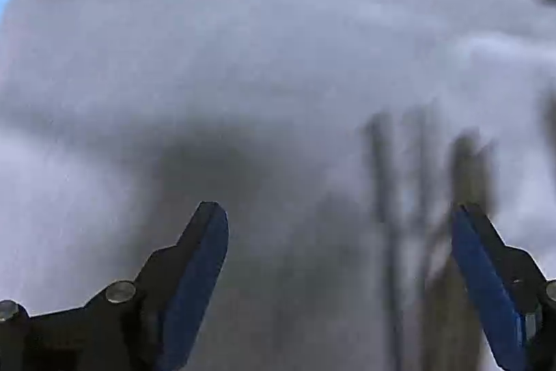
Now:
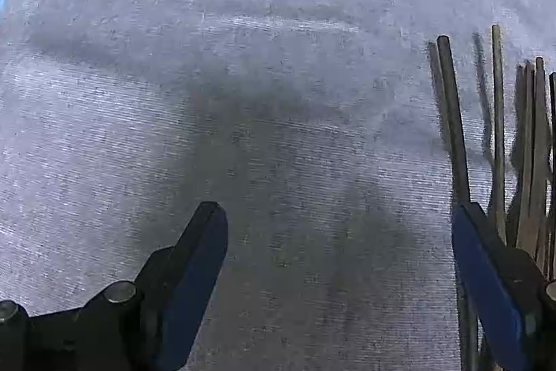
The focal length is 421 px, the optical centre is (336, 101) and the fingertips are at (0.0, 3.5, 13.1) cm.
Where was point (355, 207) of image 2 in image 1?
[298, 271]
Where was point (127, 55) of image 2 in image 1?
[88, 127]
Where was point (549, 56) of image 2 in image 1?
[486, 125]
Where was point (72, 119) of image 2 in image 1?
[40, 188]
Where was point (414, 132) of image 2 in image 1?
[352, 206]
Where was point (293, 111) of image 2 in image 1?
[243, 180]
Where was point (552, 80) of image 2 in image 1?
[487, 150]
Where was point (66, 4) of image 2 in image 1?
[29, 80]
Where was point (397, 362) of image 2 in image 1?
out of view
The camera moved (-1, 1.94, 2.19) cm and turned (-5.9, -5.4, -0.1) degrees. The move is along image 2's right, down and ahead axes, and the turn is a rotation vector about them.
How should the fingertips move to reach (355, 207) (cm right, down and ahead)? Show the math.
Match in image 1: (298, 271)
Lens distortion: too large to triangulate
Estimated depth ≈ 19.7 cm
Right of the camera = (x − centre x) × depth ÷ focal length = (355 − 336) × 19.7 ÷ 421 = 0.9 cm
Down from the camera = (y − centre y) × depth ÷ focal length = (207 − 101) × 19.7 ÷ 421 = 5.0 cm
From the fingertips = (right, down, depth) − fingertips = (0.9, 5.0, 19.7) − (0.0, 3.5, 13.1) = (0.9, 1.5, 6.6) cm
If I closed now, would that point be between the fingertips? no
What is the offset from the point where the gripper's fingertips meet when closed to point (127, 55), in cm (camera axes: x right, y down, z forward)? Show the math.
Match in image 1: (88, 127)
Lens distortion: too large to triangulate
Estimated depth ≈ 21.7 cm
Right of the camera ≈ -11.9 cm
Down from the camera ≈ -2.6 cm
From the fingertips = (right, down, depth) − fingertips = (-11.9, -2.6, 21.7) − (0.0, 3.5, 13.1) = (-11.9, -6.1, 8.6) cm
If I closed now, would that point be between the fingertips? no
